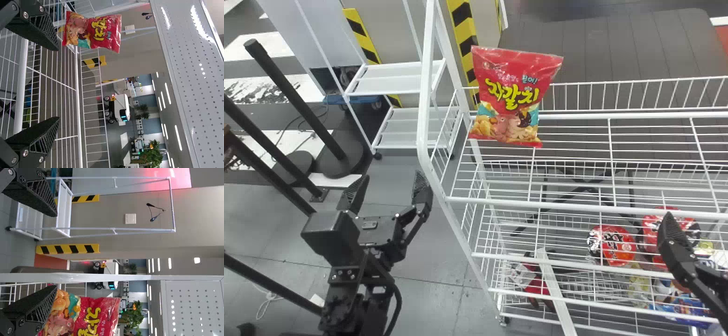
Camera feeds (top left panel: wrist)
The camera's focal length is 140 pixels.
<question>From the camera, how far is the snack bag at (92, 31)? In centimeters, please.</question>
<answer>Approximately 48.7 cm</answer>
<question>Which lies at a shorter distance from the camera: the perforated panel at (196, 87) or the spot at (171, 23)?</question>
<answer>The perforated panel at (196, 87)</answer>
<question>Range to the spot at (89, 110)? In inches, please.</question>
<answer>Approximately 42.4 in</answer>
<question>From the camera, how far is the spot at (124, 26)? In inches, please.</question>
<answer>Approximately 69.5 in</answer>
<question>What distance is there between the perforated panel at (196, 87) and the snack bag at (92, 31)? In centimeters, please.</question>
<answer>Approximately 39.5 cm</answer>
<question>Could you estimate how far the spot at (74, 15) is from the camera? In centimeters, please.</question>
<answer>Approximately 51.1 cm</answer>
